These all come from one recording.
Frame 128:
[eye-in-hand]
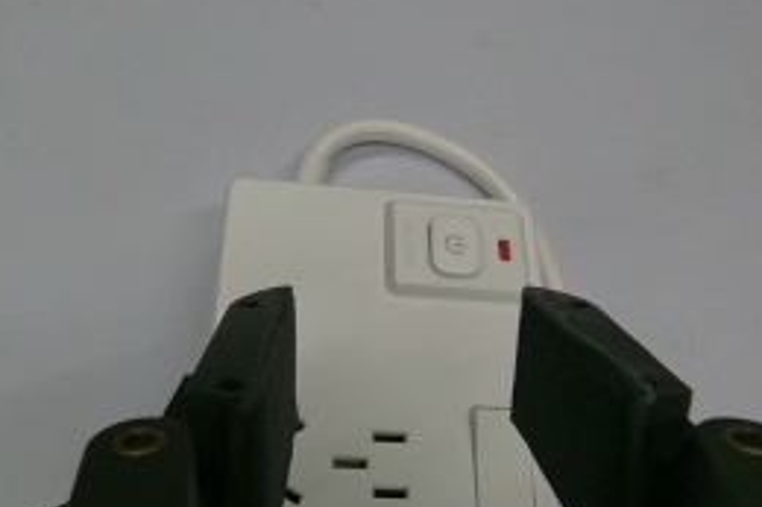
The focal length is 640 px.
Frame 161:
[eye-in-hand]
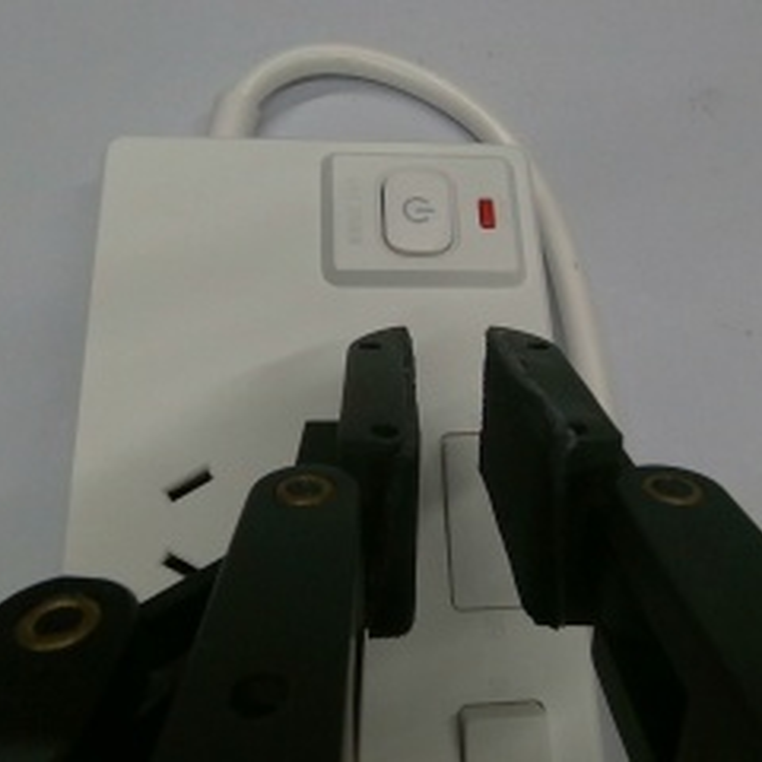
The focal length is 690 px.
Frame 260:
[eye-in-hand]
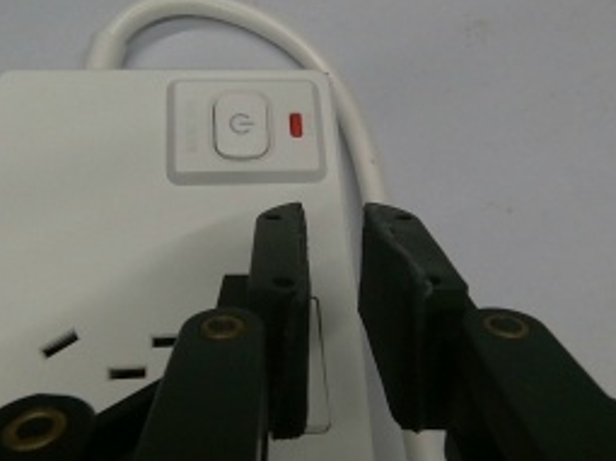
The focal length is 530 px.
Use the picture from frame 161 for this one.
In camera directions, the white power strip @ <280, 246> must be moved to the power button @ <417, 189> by 2.6 cm right, 1.2 cm up and 0.3 cm forward.
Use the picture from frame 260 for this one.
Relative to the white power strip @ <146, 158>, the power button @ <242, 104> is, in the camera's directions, 2.3 cm right, 1.4 cm up and 0.4 cm forward.
